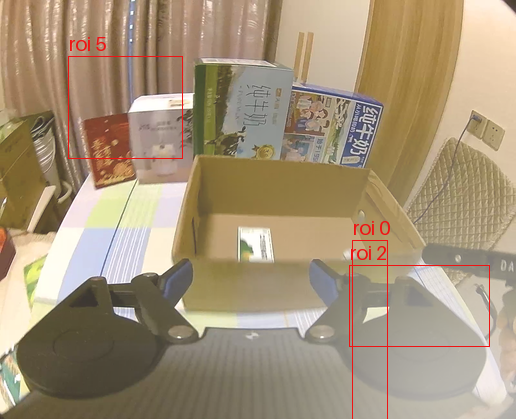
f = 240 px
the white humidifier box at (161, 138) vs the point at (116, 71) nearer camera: The white humidifier box at (161, 138).
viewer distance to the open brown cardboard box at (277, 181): 42.8 centimetres.
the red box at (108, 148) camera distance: 45.0 centimetres.
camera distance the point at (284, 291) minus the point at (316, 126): -28.6 centimetres.
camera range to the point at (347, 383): 4.0 centimetres.
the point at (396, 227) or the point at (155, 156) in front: The point at (396, 227).
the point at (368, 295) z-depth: 8.1 centimetres.
